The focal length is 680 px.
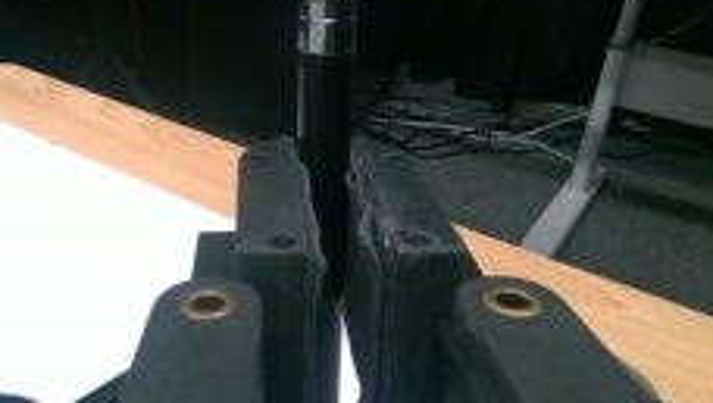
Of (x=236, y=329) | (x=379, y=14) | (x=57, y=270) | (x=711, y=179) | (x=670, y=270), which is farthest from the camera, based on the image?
(x=711, y=179)

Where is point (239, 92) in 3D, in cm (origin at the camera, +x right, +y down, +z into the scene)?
(-27.5, -25.6, 155.8)

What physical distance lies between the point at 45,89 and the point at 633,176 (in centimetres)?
157.2

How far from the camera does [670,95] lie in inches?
61.06

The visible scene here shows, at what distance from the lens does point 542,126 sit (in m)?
1.958

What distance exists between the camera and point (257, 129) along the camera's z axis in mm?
1605

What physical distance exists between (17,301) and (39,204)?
0.084 meters

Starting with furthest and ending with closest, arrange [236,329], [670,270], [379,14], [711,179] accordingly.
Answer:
[711,179], [379,14], [670,270], [236,329]

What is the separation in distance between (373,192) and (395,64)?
1.959 m

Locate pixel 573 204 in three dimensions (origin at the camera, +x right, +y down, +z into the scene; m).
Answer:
(0.486, 0.003, 1.632)

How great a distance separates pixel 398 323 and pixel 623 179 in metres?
1.828

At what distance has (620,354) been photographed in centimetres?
35.7

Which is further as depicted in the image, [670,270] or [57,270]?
[670,270]

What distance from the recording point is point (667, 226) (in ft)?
5.343

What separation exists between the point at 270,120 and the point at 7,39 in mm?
613

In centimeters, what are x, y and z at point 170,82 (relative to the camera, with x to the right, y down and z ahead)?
(-43.2, -27.5, 152.3)

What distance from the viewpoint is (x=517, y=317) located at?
0.237 ft

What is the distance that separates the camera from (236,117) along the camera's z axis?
1.594 meters

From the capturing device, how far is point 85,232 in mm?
365

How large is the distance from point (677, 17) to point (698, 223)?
18.46 inches

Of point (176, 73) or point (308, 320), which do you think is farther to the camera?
point (176, 73)

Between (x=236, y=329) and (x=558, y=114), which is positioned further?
(x=558, y=114)

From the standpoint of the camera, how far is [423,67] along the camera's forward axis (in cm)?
208.4
